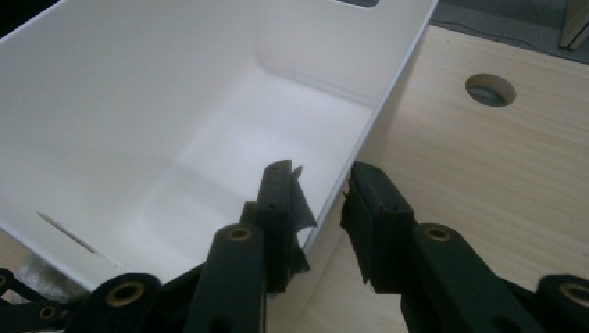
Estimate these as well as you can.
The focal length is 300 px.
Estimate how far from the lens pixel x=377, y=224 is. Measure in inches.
Roughly 2.9 in.
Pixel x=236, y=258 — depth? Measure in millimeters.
Roughly 61 mm.
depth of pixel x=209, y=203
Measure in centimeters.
Roughly 25.5 cm.
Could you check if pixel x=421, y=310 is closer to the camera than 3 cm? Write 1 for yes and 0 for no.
0
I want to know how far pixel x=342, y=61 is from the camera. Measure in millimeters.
Roughly 292 mm.
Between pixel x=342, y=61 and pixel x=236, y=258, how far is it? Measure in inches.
Roughly 10.5 in.
